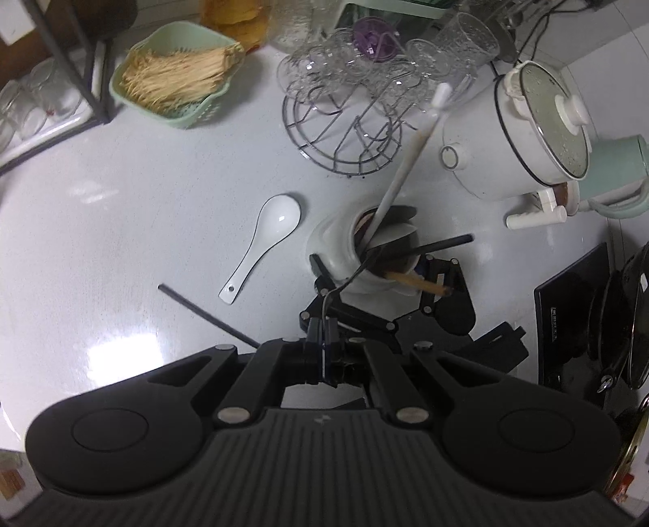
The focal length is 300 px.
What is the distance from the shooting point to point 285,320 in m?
0.356

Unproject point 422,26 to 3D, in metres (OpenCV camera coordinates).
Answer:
(0.144, -0.335, 0.333)

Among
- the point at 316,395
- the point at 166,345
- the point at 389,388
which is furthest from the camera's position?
the point at 316,395

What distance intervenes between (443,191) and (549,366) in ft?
1.454

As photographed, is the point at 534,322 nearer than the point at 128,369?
No

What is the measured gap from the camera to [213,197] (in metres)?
0.342

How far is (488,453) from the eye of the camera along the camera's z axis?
45 mm

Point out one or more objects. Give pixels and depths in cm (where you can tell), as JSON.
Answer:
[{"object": "white long-handled utensil", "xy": [406, 166]}, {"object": "jar", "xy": [333, 243], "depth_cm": 27.1}, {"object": "grey counter", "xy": [122, 203], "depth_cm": 31.0}, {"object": "thin metal utensil", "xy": [349, 280], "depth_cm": 26.6}, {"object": "white cooker", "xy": [527, 138], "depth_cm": 28.3}, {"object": "loose black chopstick", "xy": [203, 314], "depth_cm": 32.9}]

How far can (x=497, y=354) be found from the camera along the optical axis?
7.18 inches

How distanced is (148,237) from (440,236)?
15.35 inches

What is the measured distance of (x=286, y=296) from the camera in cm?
35.8

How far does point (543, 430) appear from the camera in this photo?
0.046m

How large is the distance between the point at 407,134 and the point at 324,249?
0.830ft

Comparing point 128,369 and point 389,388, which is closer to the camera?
point 389,388

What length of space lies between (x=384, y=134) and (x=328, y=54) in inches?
6.23

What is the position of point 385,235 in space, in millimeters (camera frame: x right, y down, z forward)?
(52, -17, 250)

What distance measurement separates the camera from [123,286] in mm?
305

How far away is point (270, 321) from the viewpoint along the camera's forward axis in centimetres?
35.0
